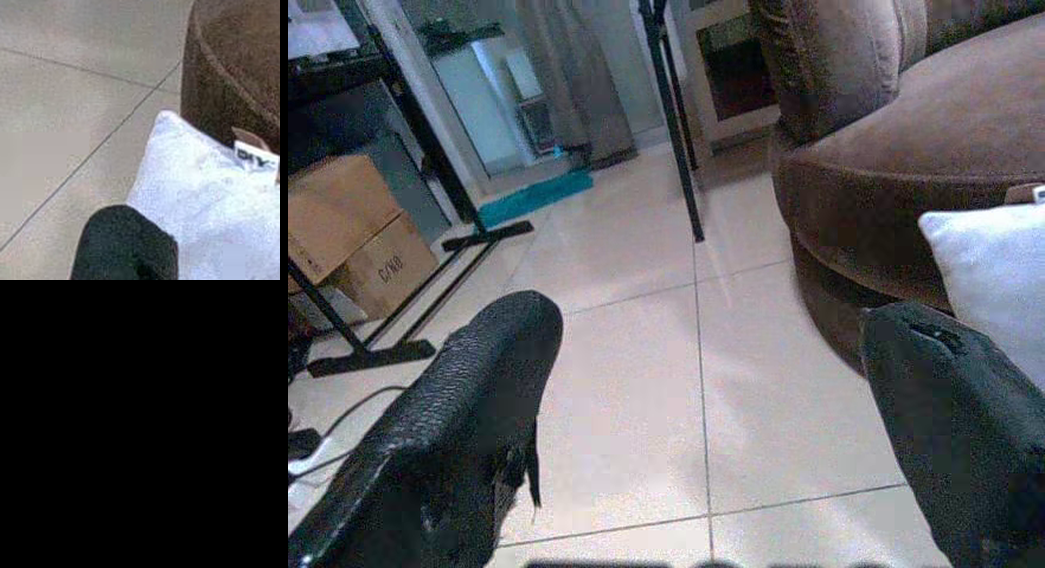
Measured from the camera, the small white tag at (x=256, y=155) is 27.3 centimeters away.
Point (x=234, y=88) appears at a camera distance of 34.1 centimeters.
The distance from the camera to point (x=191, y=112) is 41.2 centimeters.
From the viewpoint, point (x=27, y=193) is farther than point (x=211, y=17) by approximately 39.2 centimeters.
